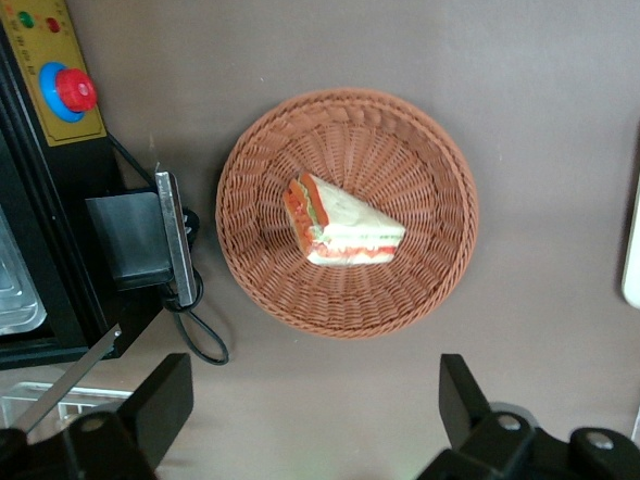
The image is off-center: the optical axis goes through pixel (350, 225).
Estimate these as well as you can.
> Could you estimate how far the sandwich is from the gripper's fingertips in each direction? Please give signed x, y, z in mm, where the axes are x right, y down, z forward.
(5, -52, 241)
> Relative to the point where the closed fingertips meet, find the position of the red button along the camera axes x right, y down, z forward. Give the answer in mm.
(-267, -184, 249)
